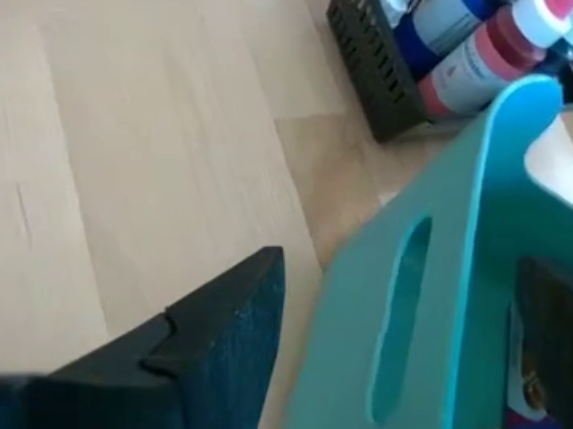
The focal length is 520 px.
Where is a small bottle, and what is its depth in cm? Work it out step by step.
Pixel: (496, 56)
Opposite edges: (493, 16), (533, 68)
Size in the image = √((533 − 493)² + (68 − 16)²) = 66 px
True size ≈ 3.4 cm
Depth = focal length × true size ÷ size in the image = 520 × 3.4 ÷ 66 = 26.8 cm
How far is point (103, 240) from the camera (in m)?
0.195
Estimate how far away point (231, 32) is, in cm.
26.6
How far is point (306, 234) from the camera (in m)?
0.244
